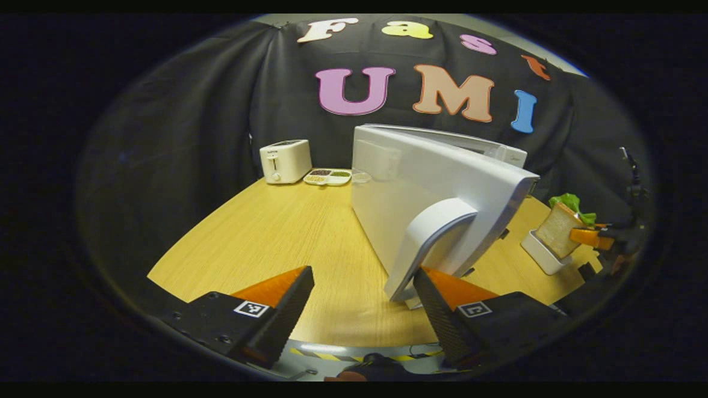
[request] Checking: how far is the surface at (370,120) from my camera right now, in inches?
[reply] Maybe 26.7 in.
[request] What distance is the surface at (312,220) from the camera at, in inches?
[reply] Roughly 16.3 in.
[request] Could you check which is nearer to the camera, the surface at (326,81) or the surface at (204,251)?
[reply] Going with the surface at (204,251).
[request] What's the camera depth reading for the surface at (408,138), in inches?
[reply] Maybe 7.2 in.
[request] what depth is the surface at (269,317) at
Measure in inches.
[reply] It's about 2.7 in away.
